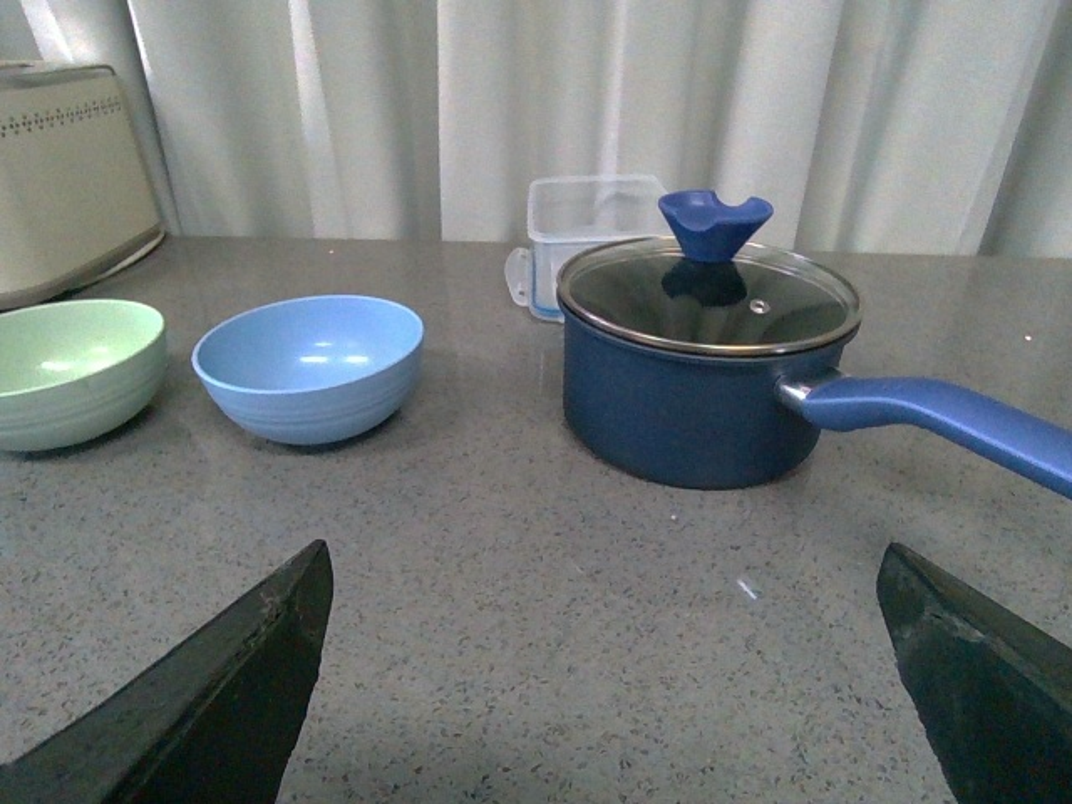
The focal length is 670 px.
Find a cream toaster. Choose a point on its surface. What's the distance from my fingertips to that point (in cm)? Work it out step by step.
Where the fingertips would meet: pixel (589, 560), depth ≈ 10.0 cm
Cream toaster: pixel (79, 216), depth ≈ 61.2 cm
Forward = object depth − fingertip depth = 61.2 − 10.0 = 51.2 cm
Right of the fingertips ≈ -43.1 cm
Down from the fingertips ≈ -20.2 cm
Total distance = √(forward² + right² + down²) = √(51.2² + (-43.1)² + (-20.2)²) = 69.9 cm
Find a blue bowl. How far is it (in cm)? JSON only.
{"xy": [314, 369], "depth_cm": 45.6}
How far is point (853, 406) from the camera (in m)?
0.289
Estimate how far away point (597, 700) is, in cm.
25.3
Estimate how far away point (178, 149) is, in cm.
71.9
